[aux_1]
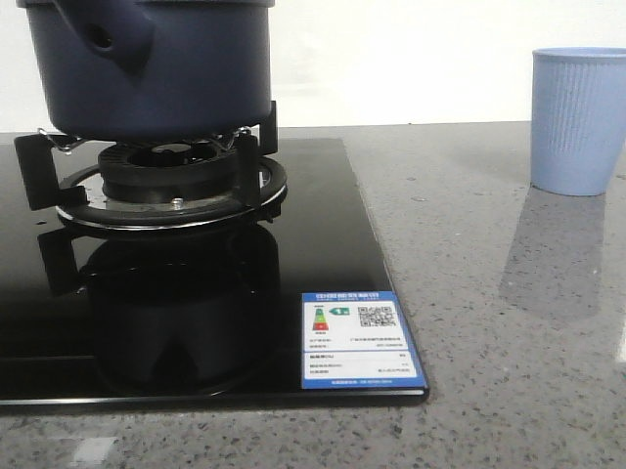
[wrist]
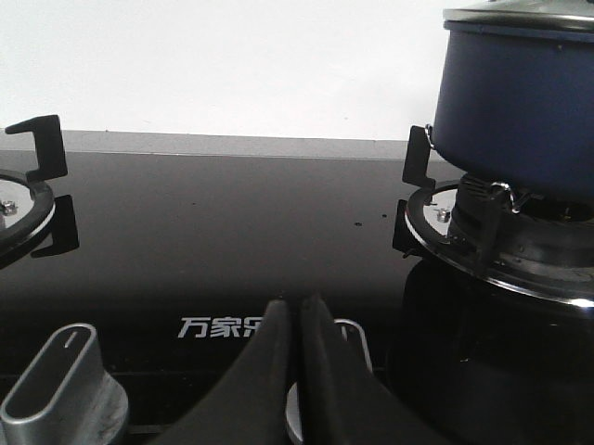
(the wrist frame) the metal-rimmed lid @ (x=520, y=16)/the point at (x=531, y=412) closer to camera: the point at (x=531, y=412)
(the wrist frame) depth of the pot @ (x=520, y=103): 23.9 cm
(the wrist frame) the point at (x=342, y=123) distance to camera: 55.5 cm
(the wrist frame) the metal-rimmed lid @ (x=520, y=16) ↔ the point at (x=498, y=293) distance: 15.0 cm
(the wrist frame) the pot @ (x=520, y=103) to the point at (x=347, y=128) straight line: 32.6 cm
